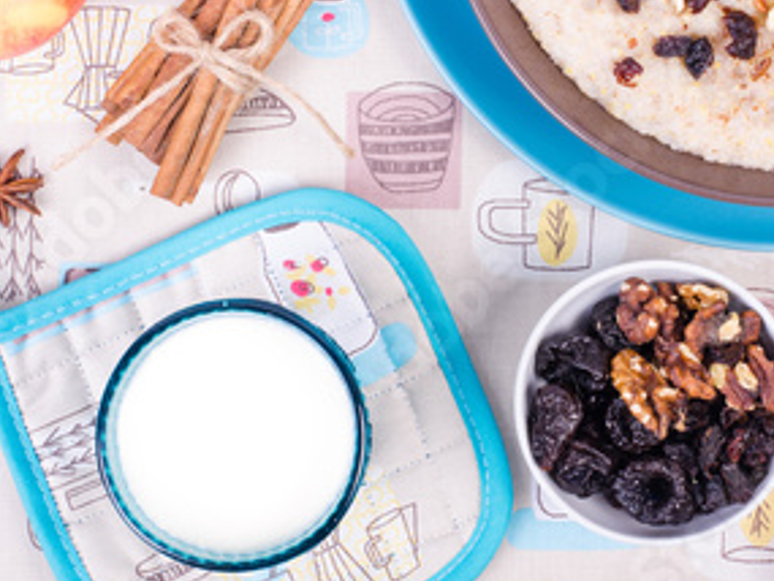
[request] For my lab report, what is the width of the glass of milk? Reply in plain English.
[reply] The glass of milk is approximately 89 millimeters in width.
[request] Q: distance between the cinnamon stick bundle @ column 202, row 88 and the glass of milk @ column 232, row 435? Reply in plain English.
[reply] A string stretched from the cinnamon stick bundle @ column 202, row 88 to the glass of milk @ column 232, row 435 would measure 127 millimeters.
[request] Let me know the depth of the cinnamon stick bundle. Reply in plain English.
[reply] The camera sees the cinnamon stick bundle at a depth of 524 millimeters.
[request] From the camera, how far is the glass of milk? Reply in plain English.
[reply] The glass of milk is at a depth of 481 millimeters.
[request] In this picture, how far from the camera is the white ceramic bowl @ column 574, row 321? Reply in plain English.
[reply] In this image, the depth of the white ceramic bowl @ column 574, row 321 is roughly 520 millimeters.
